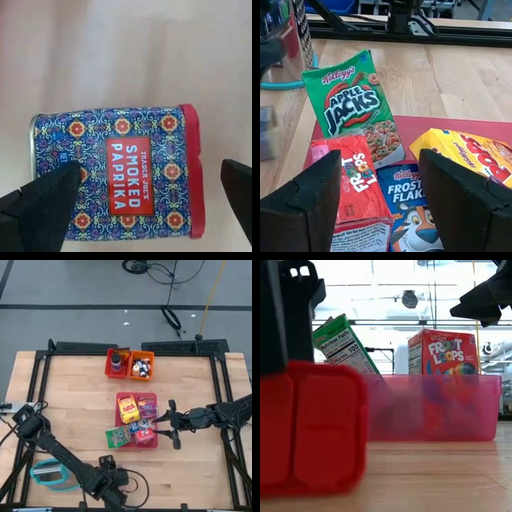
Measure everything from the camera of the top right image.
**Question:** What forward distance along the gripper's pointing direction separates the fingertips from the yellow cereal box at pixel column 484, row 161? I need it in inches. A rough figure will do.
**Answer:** 4 in

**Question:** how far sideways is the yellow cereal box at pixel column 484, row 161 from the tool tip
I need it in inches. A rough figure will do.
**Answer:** Right 4 in

